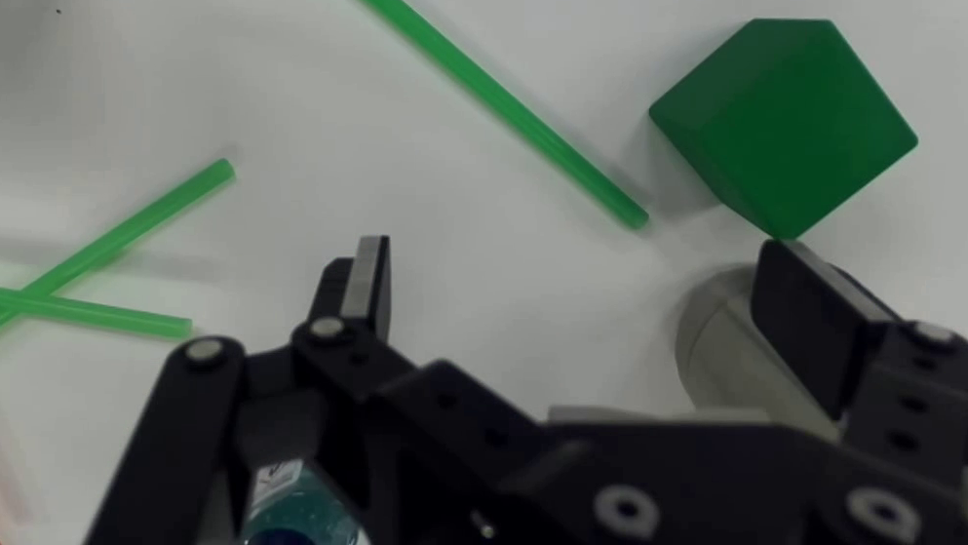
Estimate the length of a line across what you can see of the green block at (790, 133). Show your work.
Actual span ≈ 6.6 cm
Edge pixels: (722, 45), (844, 201)
Span in pixels = √((844 − 722)² + (201 − 45)²) = 198 px
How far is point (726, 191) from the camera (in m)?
0.23
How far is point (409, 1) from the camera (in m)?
0.24
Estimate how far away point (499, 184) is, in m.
0.26
